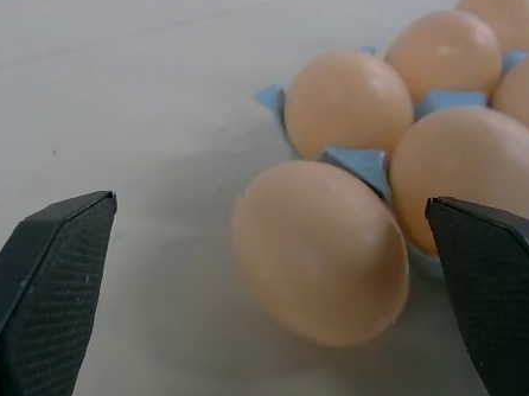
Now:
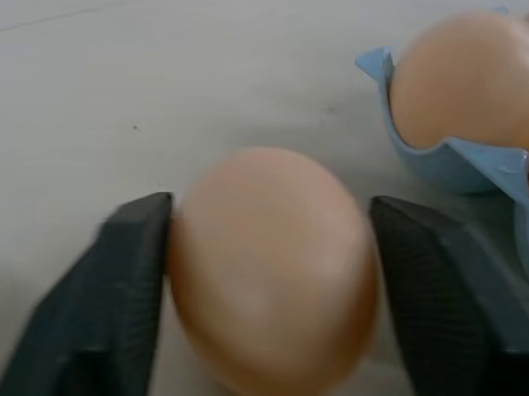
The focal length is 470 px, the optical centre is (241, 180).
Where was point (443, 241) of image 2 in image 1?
on the gripper
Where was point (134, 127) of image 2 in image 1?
[64, 156]
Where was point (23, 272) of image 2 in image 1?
out of view
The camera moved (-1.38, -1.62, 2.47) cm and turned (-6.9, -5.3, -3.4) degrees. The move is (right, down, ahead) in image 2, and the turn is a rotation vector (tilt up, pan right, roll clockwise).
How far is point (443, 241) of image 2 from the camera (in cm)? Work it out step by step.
In image 1: it moves with the camera, so can't triangulate
Depth ≈ 7.5 cm
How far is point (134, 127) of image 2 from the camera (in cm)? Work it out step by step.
In image 1: (64, 156)
Lens distortion: small
Without the rotation = (64, 156) rotated by (6.9, 5.3, 3.4) degrees = (113, 91)
Disparity in y = 91 − 127 = -36 px
Pixels from centre = 91 − 180 = -89 px
Depth = (focal length × move down − pixels from centre × move ahead) / disparity = (470 × (-1.62) − (-89) × 2.47) / (-36) = (-761.4 − (-219.83)) / (-36) = -541.57 / (-36) = 15.0 cm
